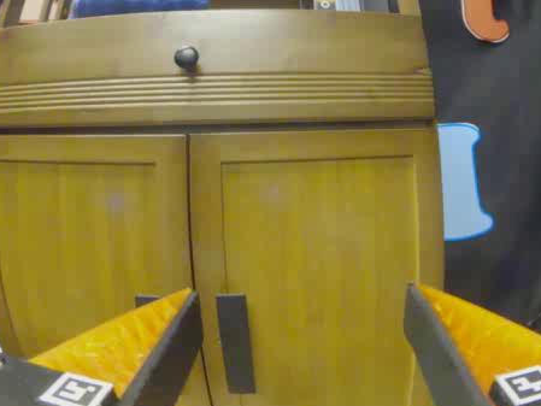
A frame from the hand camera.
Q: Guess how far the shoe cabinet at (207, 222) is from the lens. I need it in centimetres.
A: 39.6 centimetres
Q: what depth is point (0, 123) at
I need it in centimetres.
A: 36.2 centimetres
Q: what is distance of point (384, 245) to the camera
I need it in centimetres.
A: 40.3 centimetres
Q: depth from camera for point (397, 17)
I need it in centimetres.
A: 39.8 centimetres
